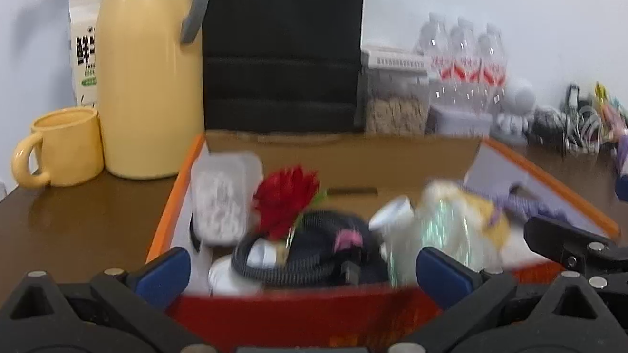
- Lit by the same flash from equal distance, which of the red fabric flower at pixel (286, 193) or the yellow mug at pixel (64, 139) would block less of the light?
- the red fabric flower
- If you numbered the yellow mug at pixel (64, 139) and the red fabric flower at pixel (286, 193) from left to right, which would get number 1: the yellow mug at pixel (64, 139) or the red fabric flower at pixel (286, 193)?
- the yellow mug
- If this image were mirrored left-to-right, would the yellow mug at pixel (64, 139) then be to the right or left of the red fabric flower at pixel (286, 193)?
- right
- In a y-up frame laid over the photo, is the y component of the offset vector from the red fabric flower at pixel (286, 193) toward the yellow mug at pixel (64, 139) positive or negative?
- positive
